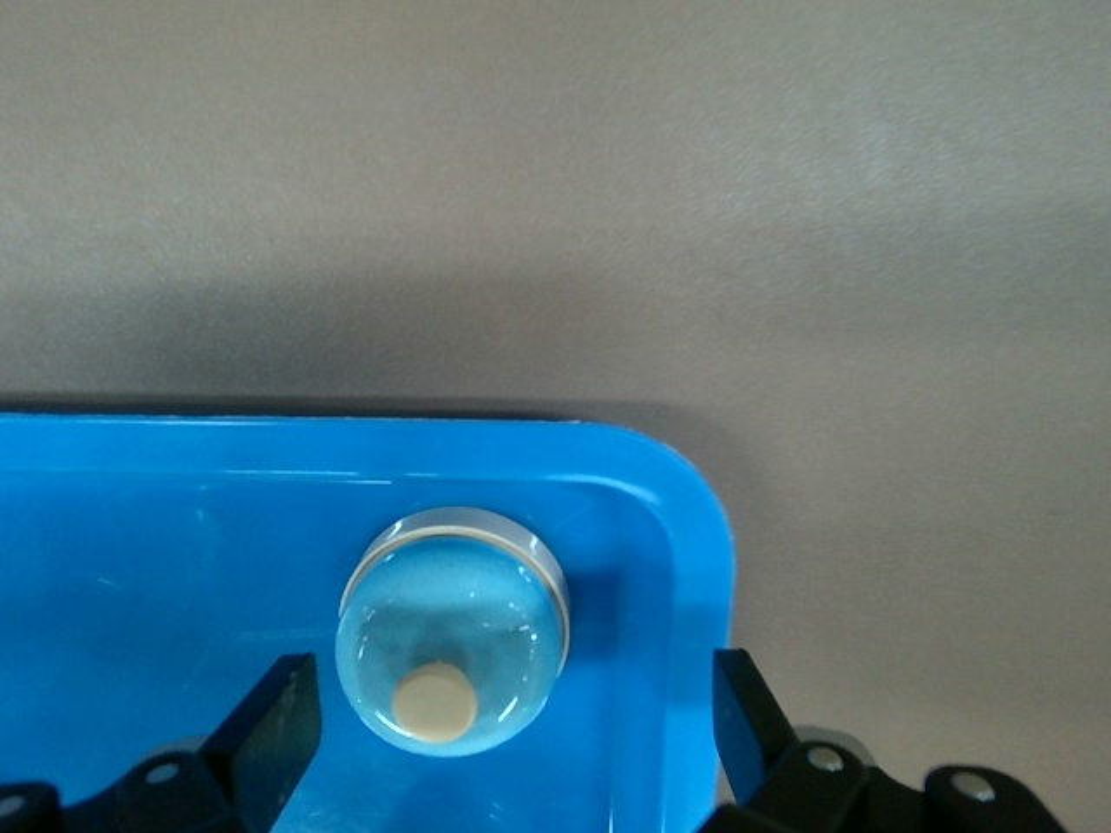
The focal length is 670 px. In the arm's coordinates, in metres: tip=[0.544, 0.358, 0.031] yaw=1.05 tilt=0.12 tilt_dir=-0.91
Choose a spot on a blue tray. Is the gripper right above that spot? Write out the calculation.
Blue tray: pixel (179, 550)
Going straight down, the gripper lands at: (515, 663)
Gap right in the image ≈ -0.101 m
Gap up in the image ≈ 0.015 m
Image right, in the arm's axes = (cos(yaw), sin(yaw)) = (cos(1.05), sin(1.05)) = (0.498, 0.867)
Image up, in the arm's axes = (-sin(yaw), cos(yaw)) = (-0.867, 0.498)
Move = gap right · image right + gap up · image up = -0.101 · (0.498, 0.867) + 0.015 · (-0.867, 0.498) = (-0.063, -0.080) m
New position = tip + move = (0.544, 0.358) + (-0.063, -0.080) = (0.481, 0.278) m
Distance to move = √((-0.063)² + (-0.080)²) = 0.102 m
Lined up (within 0.02 m)? 0.102 ≥ 0.02, so no
